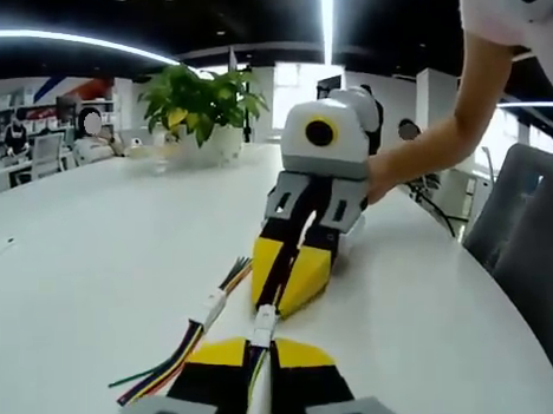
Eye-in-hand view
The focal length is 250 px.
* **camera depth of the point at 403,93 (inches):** 185.8
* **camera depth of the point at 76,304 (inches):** 5.1
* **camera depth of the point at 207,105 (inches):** 24.2
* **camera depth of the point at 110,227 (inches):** 10.5
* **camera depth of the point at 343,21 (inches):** 124.6
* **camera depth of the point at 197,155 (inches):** 25.7
